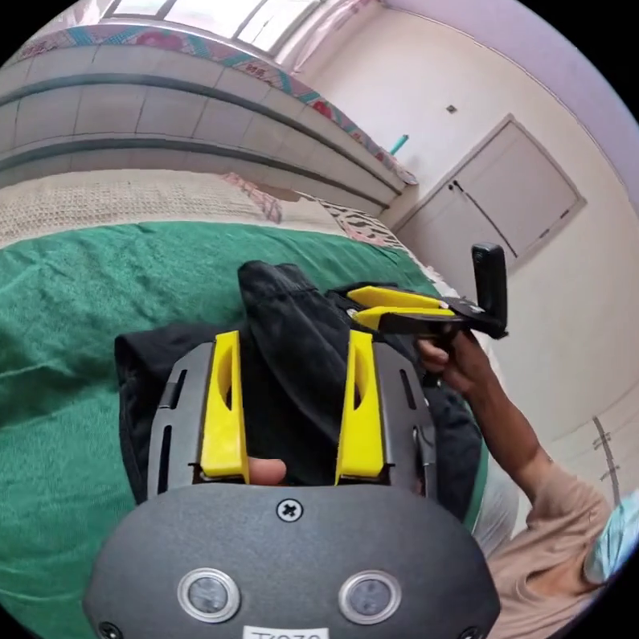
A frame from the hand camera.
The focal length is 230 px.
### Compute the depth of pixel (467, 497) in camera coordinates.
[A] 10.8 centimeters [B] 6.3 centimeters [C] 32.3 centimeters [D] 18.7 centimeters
C

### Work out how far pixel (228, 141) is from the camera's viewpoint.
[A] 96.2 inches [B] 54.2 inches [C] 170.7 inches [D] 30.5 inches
D

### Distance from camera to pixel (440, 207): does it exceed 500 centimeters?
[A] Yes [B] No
B

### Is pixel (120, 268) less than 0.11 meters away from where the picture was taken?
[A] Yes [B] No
B

